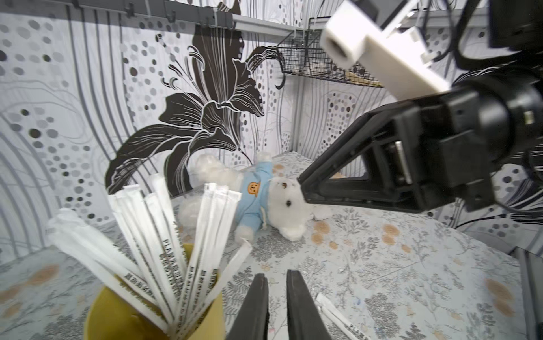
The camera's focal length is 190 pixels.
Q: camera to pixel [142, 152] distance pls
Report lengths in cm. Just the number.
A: 48.4
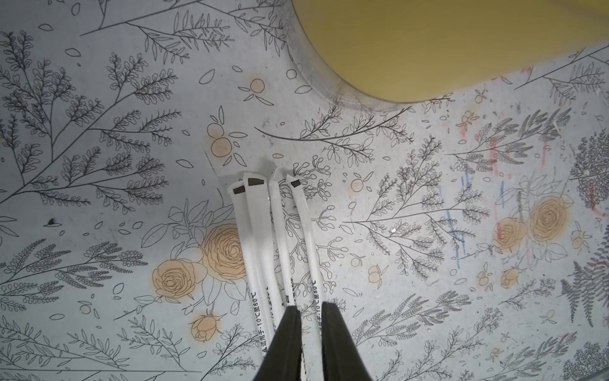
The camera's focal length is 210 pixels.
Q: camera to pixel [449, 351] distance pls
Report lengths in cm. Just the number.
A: 19.0
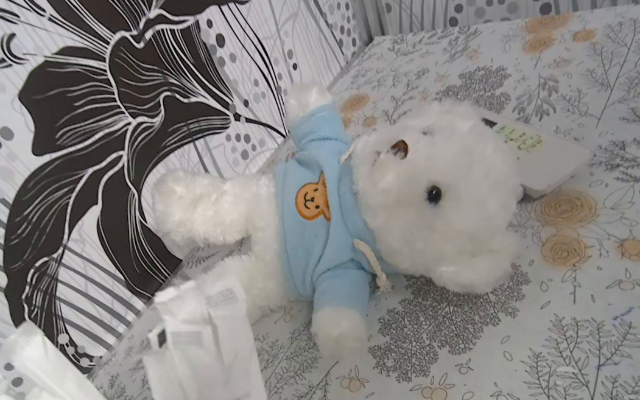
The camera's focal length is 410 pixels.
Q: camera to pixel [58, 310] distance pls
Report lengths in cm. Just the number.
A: 41.5
